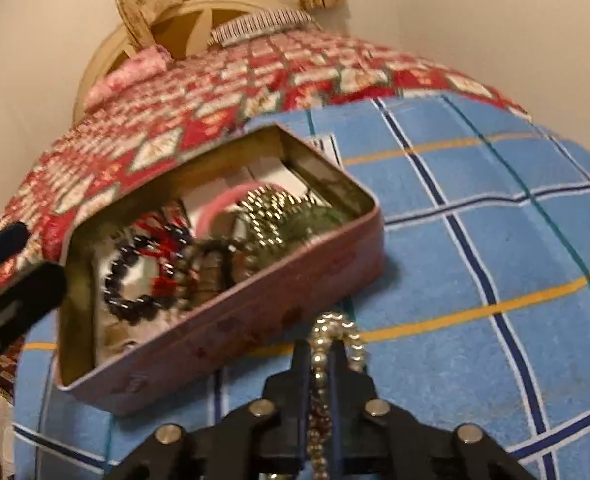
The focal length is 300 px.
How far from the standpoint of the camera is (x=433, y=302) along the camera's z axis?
14.5 cm

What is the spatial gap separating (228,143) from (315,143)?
8.5 cm

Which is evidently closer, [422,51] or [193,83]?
[193,83]

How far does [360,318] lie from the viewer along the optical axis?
15.2cm

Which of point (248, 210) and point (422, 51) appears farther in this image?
point (422, 51)

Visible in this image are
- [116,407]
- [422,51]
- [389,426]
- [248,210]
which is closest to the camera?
[389,426]

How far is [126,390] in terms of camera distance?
0.123m

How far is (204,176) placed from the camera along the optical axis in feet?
0.798

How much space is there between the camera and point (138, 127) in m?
0.596

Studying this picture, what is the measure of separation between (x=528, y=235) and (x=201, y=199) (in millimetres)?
247

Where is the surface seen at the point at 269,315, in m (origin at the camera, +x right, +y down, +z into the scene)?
(-0.013, 0.036, 0.142)

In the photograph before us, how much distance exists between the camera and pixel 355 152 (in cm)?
25.5

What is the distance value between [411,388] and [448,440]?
2.49 inches

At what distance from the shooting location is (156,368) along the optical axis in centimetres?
12.6

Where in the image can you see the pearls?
(325,371)

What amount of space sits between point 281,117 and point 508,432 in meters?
0.348

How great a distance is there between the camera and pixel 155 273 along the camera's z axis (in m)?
0.205

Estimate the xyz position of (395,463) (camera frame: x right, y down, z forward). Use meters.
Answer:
(0.022, 0.049, 0.050)
